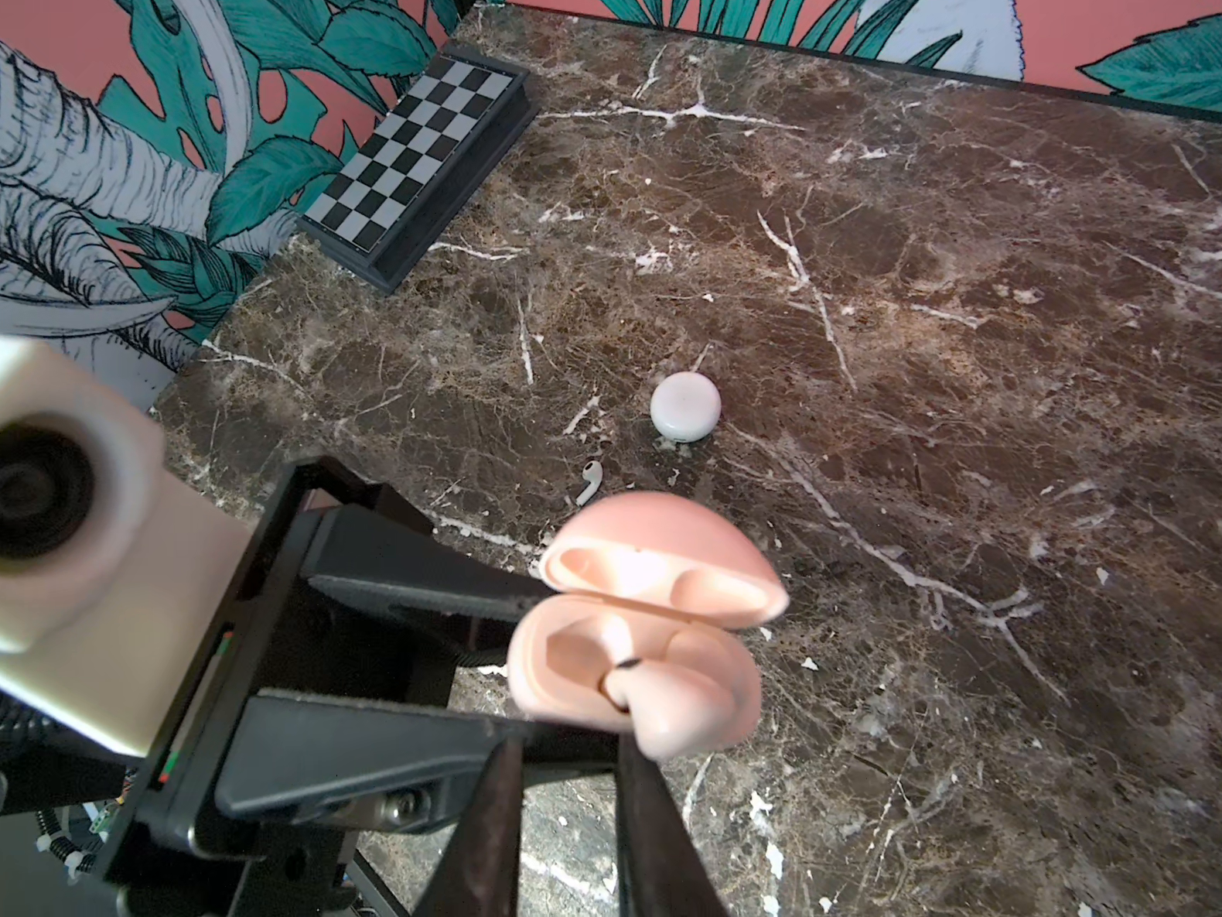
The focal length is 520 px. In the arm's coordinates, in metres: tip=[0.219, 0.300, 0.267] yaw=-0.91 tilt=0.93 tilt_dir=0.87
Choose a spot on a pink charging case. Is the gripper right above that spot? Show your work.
Pink charging case: at (659, 573)
Where the gripper would land: (561, 766)
Offset right in the image ≈ 0.021 m
Offset up in the image ≈ 0.030 m
Image right, in the arm's axes = (cos(yaw), sin(yaw)) = (cos(-0.91), sin(-0.91)) = (0.614, -0.790)
Image up, in the arm's axes = (-sin(yaw), cos(yaw)) = (0.790, 0.614)
Move = offset right · image right + offset up · image up = 0.021 · (0.614, -0.790) + 0.030 · (0.790, 0.614) = (0.037, 0.002) m
Target = tip + move = (0.219, 0.300) + (0.037, 0.002) = (0.256, 0.302) m
Distance to move = √(0.037² + 0.002²) = 0.037 m
Lined up (within 0.02 m)? 0.037 ≥ 0.02, so no
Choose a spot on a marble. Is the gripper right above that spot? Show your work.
Marble: at (984, 292)
Where the gripper would land: (561, 766)
Offset right in the image ≈ 0.240 m
Offset up in the image ≈ 0.260 m
Image right, in the arm's axes = (cos(yaw), sin(yaw)) = (cos(-0.91), sin(-0.91)) = (0.614, -0.790)
Image up, in the arm's axes = (-sin(yaw), cos(yaw)) = (0.790, 0.614)
Move = offset right · image right + offset up · image up = 0.240 · (0.614, -0.790) + 0.260 · (0.790, 0.614) = (0.353, -0.030) m
Target = tip + move = (0.219, 0.300) + (0.353, -0.030) = (0.572, 0.270) m
Distance to move = √(0.353² + (-0.030)²) = 0.354 m
Lined up (within 0.02 m)? 0.354 ≥ 0.02, so no
